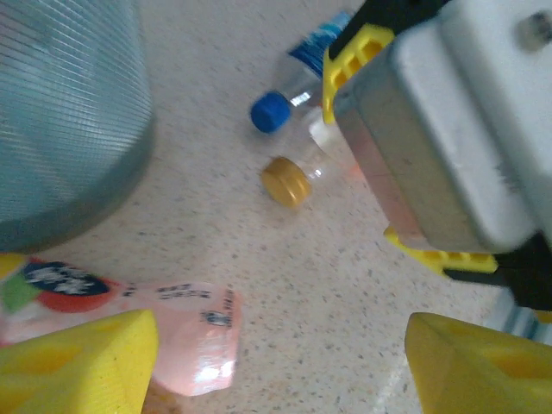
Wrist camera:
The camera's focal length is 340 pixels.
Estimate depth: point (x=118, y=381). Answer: 7 centimetres
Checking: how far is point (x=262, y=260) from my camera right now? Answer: 27 centimetres
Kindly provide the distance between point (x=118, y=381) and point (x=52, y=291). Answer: 14 centimetres
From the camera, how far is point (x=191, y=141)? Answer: 30 centimetres
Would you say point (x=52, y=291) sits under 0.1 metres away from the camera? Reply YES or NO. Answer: NO
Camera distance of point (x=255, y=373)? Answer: 23 centimetres
